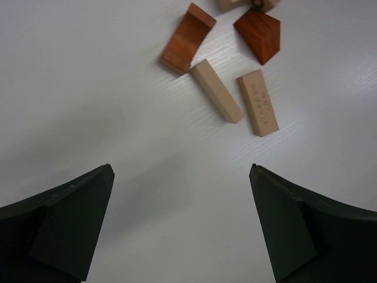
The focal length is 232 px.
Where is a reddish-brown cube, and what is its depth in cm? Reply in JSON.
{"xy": [259, 34], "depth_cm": 23.8}
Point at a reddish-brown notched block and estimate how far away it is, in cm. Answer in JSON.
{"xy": [187, 38], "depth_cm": 23.7}
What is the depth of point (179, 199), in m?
0.278
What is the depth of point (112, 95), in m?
0.242
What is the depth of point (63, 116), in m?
0.236
